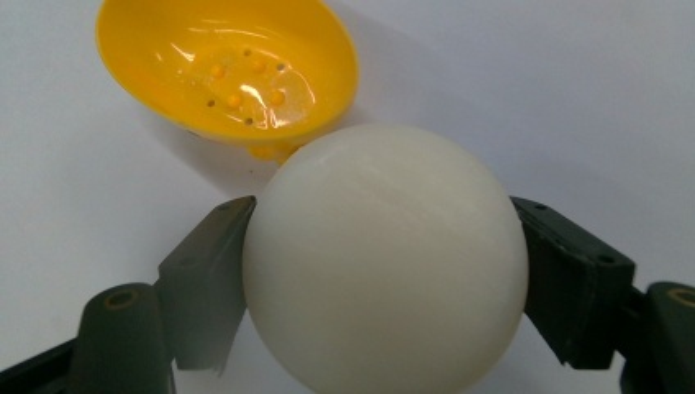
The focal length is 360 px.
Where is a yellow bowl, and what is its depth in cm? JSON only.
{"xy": [240, 66], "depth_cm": 17.7}
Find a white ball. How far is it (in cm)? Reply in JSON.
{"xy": [387, 265], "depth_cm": 7.2}
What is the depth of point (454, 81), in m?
0.184
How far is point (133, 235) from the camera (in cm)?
19.1
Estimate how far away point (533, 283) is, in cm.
8.2
